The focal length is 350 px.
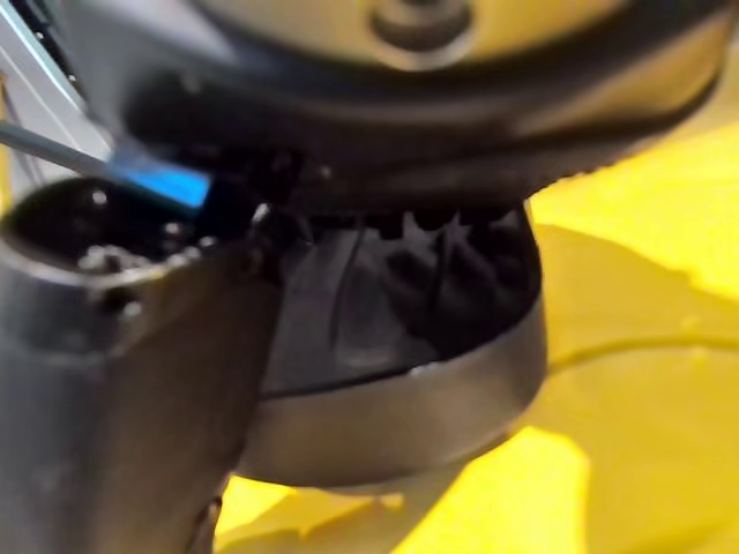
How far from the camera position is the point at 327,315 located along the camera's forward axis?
0.277 feet

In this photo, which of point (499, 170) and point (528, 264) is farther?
point (528, 264)

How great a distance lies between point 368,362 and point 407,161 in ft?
0.14

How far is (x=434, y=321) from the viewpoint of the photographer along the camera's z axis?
83 mm

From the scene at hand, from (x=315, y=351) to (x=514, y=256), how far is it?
0.183 ft

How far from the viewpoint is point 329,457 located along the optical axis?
0.267ft

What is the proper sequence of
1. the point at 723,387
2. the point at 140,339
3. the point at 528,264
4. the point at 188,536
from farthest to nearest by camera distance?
1. the point at 723,387
2. the point at 528,264
3. the point at 188,536
4. the point at 140,339

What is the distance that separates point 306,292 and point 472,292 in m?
0.04

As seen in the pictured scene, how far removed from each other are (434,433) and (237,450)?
43mm

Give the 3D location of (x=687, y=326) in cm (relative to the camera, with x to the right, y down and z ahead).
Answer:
(11.5, 1.6, 13.1)

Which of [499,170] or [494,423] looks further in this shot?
[494,423]

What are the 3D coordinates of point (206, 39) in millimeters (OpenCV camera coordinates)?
(-23, -32, 46)

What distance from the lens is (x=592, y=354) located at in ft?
0.44

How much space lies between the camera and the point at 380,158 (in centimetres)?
5.9

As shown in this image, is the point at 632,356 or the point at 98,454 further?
the point at 632,356

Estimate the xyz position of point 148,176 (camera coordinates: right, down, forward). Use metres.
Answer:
(-0.034, -0.016, 0.051)

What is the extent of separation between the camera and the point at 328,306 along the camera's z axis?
8.5cm

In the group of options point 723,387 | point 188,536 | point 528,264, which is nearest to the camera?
point 188,536

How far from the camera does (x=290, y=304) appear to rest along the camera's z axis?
0.08 m

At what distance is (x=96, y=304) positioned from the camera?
0.04m

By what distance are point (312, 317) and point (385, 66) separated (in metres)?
0.06

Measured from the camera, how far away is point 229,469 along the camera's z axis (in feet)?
0.23

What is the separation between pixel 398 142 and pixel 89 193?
0.148 ft
